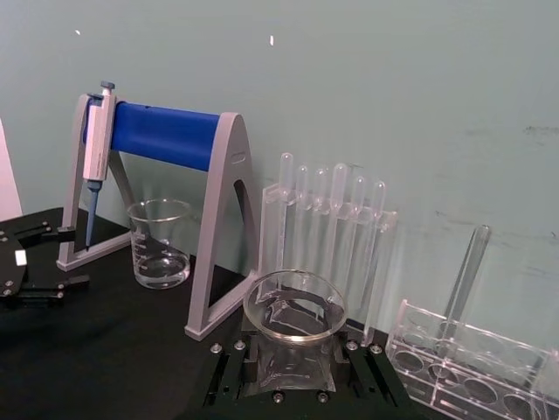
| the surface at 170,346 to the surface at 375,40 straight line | 42.0 cm |
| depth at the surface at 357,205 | 38.6 cm |
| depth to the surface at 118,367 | 37.9 cm |
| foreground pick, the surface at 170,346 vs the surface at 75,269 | the surface at 170,346 |
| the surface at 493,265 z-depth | 37.1 cm |
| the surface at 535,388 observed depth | 36.9 cm |
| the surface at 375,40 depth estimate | 36.7 cm |
